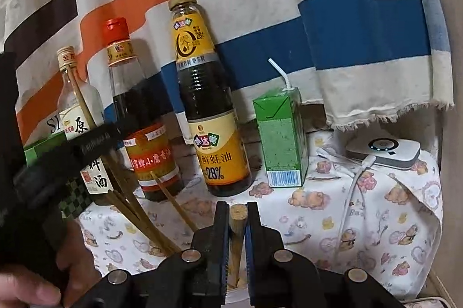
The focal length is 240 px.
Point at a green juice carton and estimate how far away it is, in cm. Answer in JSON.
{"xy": [281, 137], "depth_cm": 25.7}
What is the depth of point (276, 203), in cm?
26.9
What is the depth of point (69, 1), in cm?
30.0
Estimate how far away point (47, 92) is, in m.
0.347
